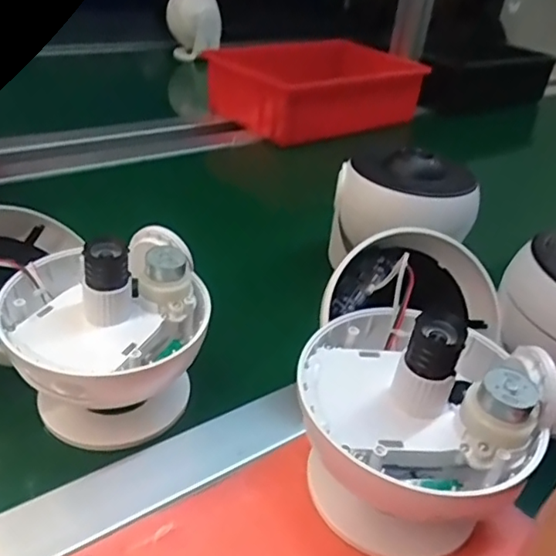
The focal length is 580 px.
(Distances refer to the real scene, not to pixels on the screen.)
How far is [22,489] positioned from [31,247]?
172 mm

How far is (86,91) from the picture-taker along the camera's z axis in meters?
1.581

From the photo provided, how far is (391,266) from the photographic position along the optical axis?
1.252 ft

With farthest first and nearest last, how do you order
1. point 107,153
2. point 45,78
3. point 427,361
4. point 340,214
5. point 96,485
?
1. point 45,78
2. point 107,153
3. point 340,214
4. point 96,485
5. point 427,361

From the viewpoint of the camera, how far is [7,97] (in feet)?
4.940

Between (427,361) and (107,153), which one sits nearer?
(427,361)

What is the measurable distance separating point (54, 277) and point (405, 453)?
0.243 metres

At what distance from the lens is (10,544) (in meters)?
0.304

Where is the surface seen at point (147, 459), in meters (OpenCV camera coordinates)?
(-0.078, 0.108, 0.345)

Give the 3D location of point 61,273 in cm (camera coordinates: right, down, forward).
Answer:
(-14.0, -0.3, 37.4)

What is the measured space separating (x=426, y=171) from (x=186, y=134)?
0.455m

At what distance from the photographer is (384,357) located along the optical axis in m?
0.309

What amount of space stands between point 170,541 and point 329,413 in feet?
0.330

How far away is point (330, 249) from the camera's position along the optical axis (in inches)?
20.32

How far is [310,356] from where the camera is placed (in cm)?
30.6

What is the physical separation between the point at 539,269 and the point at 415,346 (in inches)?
5.22

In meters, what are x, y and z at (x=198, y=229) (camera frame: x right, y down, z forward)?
(-0.108, -0.065, 0.782)

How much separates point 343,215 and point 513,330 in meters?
0.181

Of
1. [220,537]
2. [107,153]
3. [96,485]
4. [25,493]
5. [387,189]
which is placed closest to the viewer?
[220,537]

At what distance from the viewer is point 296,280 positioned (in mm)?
546

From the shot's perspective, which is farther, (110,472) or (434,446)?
(110,472)

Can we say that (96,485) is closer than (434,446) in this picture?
No

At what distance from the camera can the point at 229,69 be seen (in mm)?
809
